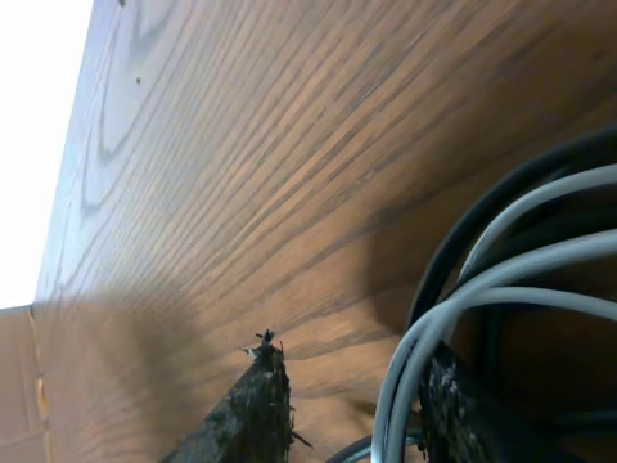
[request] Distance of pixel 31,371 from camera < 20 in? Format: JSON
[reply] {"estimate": false}
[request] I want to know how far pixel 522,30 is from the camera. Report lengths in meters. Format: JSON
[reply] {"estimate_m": 0.080}
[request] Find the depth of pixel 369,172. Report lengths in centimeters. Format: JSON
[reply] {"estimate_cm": 11.6}
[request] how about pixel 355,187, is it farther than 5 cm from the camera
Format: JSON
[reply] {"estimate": true}
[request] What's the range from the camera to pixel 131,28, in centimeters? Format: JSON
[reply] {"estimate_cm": 26.8}
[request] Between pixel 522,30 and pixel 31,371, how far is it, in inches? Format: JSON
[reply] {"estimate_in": 35.7}
